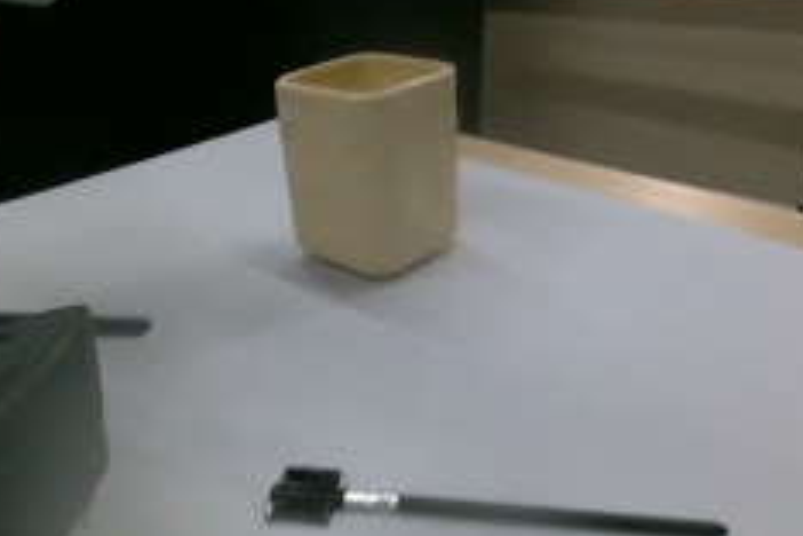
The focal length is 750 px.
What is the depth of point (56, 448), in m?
0.077
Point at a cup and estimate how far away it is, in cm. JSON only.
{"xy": [368, 101], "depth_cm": 37.7}
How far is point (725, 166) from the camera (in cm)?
151.6
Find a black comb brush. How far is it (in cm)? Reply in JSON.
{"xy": [310, 496], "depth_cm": 27.9}
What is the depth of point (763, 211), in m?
0.532
